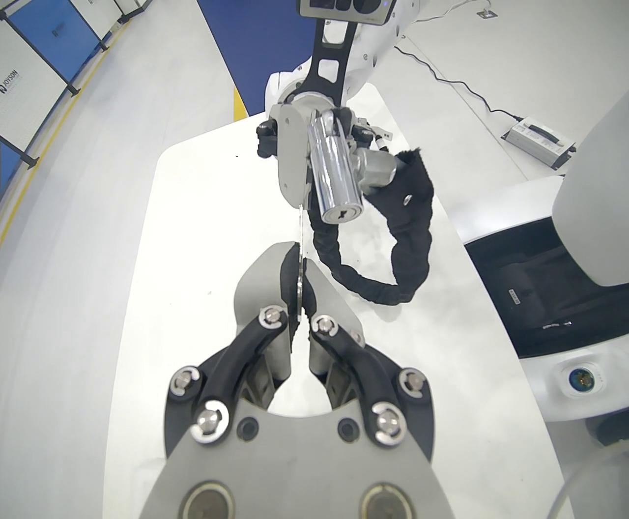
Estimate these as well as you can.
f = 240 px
Camera-to-surface at (137,70) range?
[A] 73.4 centimeters [B] 38.2 centimeters [C] 270.8 centimeters [D] 140.9 centimeters
=> C
Depth of the surface at (236,123) from the viewer?
[A] 16.2 centimeters [B] 31.5 centimeters [C] 8.4 centimeters [D] 61.2 centimeters
=> D
How far back is the surface at (467,47) relative to the surface at (504,472), as seen by the camera?
[A] 217.9 centimeters [B] 383.8 centimeters [C] 70.2 centimeters [D] 123.7 centimeters
=> D
Is distance camera to the surface at (461,28) smaller than 400 centimeters?
[A] No [B] Yes
=> B
How much depth separates the surface at (341,48) from the surface at (506,342)?
[A] 5.9 centimeters [B] 8.3 centimeters
=> B
In three-dimensional space, how far apart are the surface at (506,342) and the surface at (467,47)?
[A] 113.0 centimeters [B] 413.1 centimeters [C] 789.9 centimeters [D] 216.0 centimeters
=> D
